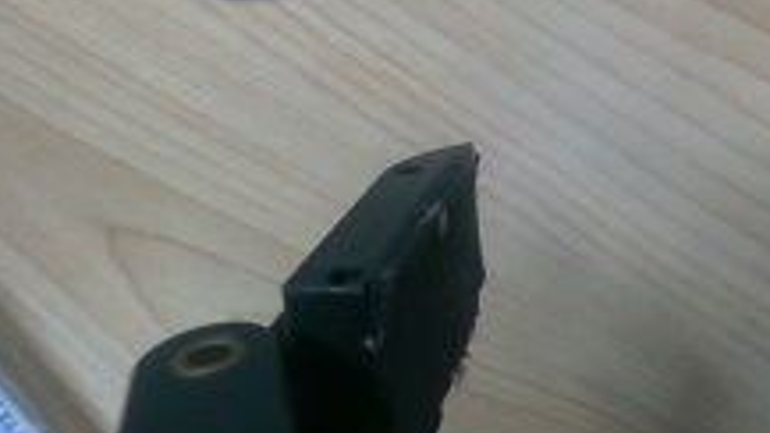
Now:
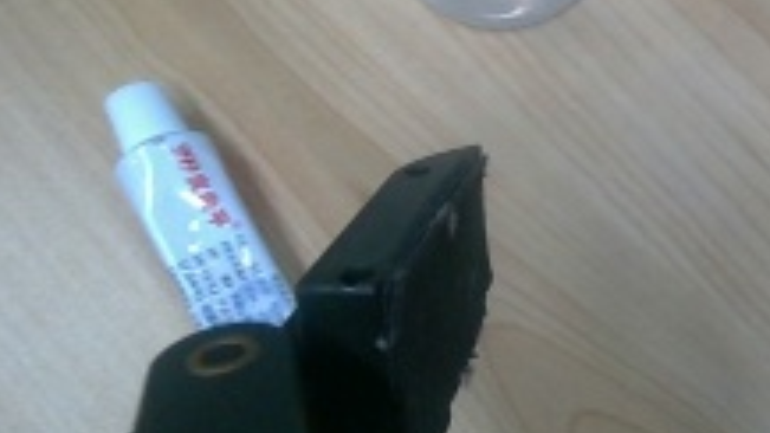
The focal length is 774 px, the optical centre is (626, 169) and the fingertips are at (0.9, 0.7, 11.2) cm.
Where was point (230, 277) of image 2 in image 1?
out of view
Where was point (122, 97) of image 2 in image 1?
out of view
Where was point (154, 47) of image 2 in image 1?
out of view
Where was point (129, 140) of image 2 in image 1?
out of view
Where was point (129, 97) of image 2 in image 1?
out of view
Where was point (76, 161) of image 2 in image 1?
out of view
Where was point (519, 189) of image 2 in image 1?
[326, 179]
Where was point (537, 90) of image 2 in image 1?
[331, 56]
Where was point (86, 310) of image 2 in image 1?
out of view
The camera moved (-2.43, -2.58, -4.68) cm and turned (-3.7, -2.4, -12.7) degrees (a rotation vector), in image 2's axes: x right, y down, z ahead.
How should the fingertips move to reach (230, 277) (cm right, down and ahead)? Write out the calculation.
Same point in image 1: out of view, so can't triangulate
Depth by eye ≈ 16.9 cm
Right of the camera = (x − centre x) × depth / focal length = (230 − 626) × 16.9 / 774 = -8.6 cm
Down from the camera = (y − centre y) × depth / focal length = (277 − 169) × 16.9 / 774 = 2.4 cm
Offset = (right, down, depth) − fingertips = (-8.6, 2.4, 16.9) − (0.9, 0.7, 11.2) = (-9.5, 1.7, 5.7) cm
Would the fingertips close on that exact spot? no
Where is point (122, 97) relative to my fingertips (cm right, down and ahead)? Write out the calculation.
Same point in image 1: out of view, so can't triangulate
Depth by eye ≈ 18.1 cm
Right of the camera = (x − centre x) × depth / focal length = (122 − 626) × 18.1 / 774 = -11.8 cm
Down from the camera = (y − centre y) × depth / focal length = (97 − 169) × 18.1 / 774 = -1.7 cm
Offset = (right, down, depth) − fingertips = (-11.8, -1.7, 18.1) − (0.9, 0.7, 11.2) = (-12.7, -2.4, 6.9) cm
Would the fingertips close on that exact spot? no
